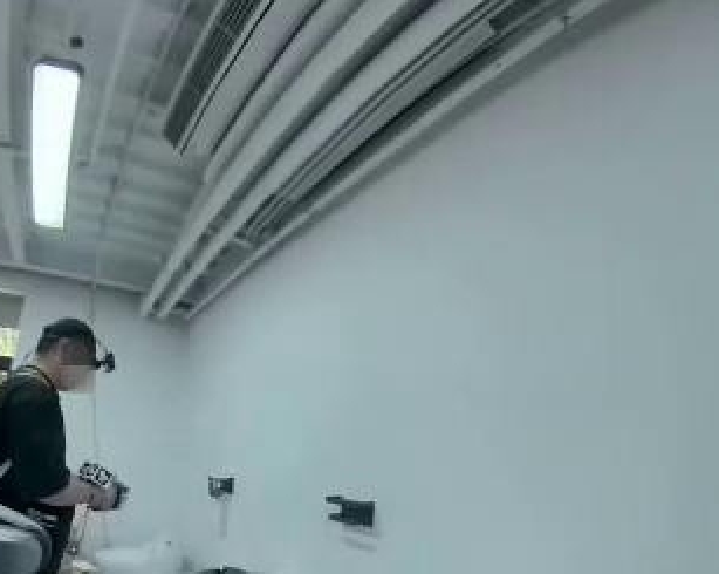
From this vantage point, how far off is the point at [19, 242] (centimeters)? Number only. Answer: 179.5
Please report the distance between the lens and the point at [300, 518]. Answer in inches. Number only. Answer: 52.1
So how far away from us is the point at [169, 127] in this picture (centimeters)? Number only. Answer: 150.1
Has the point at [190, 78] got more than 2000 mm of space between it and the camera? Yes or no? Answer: no
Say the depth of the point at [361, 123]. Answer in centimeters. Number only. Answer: 160.6
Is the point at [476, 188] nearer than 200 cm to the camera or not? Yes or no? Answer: yes
